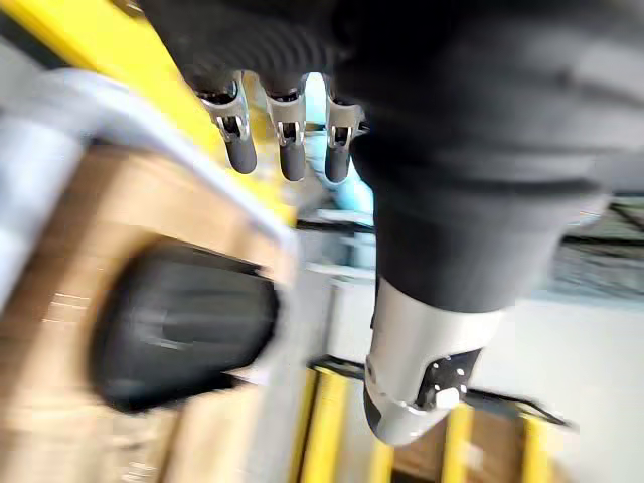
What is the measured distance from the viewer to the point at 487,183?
0.215 ft

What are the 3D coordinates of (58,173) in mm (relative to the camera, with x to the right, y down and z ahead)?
(-213, -60, 238)

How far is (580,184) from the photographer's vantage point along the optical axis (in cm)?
6.7

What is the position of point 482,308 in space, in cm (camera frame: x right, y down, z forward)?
(4.9, 1.9, 9.8)

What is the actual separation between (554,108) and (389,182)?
0.113 ft

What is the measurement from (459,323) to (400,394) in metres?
0.067

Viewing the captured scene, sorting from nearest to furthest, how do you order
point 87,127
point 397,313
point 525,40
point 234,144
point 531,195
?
point 525,40
point 531,195
point 397,313
point 234,144
point 87,127

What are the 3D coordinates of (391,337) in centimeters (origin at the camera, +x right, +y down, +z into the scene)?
(2.5, 3.5, 12.3)

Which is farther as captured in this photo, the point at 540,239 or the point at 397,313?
the point at 397,313

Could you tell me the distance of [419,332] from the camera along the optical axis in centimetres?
10.6

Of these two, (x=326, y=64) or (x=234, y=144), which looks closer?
(x=326, y=64)

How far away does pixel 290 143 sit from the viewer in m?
0.148

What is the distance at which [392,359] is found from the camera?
133mm

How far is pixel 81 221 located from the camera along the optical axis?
24.2cm

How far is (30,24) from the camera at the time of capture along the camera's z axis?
325 millimetres

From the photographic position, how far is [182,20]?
7.2 centimetres

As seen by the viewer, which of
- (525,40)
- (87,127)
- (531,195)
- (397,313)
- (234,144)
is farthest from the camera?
(87,127)

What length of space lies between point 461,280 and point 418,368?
59 millimetres

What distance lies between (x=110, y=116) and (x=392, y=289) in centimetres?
27.8

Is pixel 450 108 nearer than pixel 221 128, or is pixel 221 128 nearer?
pixel 450 108

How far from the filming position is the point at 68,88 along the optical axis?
23.3 centimetres
